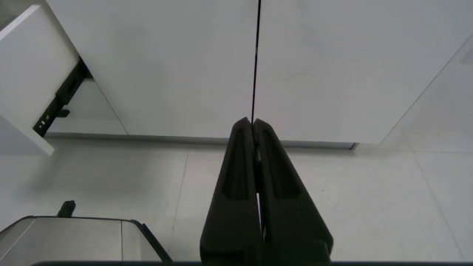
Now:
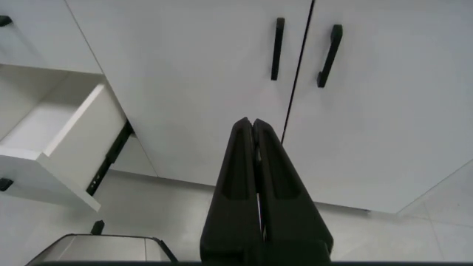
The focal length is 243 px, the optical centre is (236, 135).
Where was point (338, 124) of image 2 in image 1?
[311, 24]
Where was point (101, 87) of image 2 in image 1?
[37, 6]
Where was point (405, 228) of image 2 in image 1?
[389, 161]
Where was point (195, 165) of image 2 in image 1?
[165, 110]
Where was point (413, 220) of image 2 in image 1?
[396, 153]
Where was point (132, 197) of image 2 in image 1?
[102, 163]
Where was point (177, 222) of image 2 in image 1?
[154, 181]
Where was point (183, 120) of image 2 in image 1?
[142, 44]
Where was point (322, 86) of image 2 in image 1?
out of view
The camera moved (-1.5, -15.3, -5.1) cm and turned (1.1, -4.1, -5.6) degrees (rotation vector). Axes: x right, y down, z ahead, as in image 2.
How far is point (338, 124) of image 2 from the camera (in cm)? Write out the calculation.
In image 1: (311, 24)
Lens distortion: small
Without the rotation = (311, 24) rotated by (-1.1, 4.1, 5.6) degrees = (340, 36)
Parallax in y = 36 - 124 = -88 px
Pixels from centre = 36 - 135 = -99 px
Depth = (focal length * move down - pixels from centre * move ahead) / parallax = (243 * (-15.3) - (-99) * (-5.1)) / (-88) = (-3717.9 - 504.9) / (-88) = -4222.8 / (-88) = 48.0 cm
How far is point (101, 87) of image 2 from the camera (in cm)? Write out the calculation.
In image 1: (37, 6)
Lens distortion: small
Without the rotation = (37, 6) rotated by (-1.1, 4.1, 5.6) degrees = (78, 2)
Parallax in y = 2 - 87 = -85 px
Pixels from centre = 2 - 135 = -133 px
Depth = (focal length * move down - pixels from centre * move ahead) / parallax = (243 * (-15.3) - (-133) * (-5.1)) / (-85) = (-3717.9 - 678.3) / (-85) = -4396.2 / (-85) = 51.7 cm
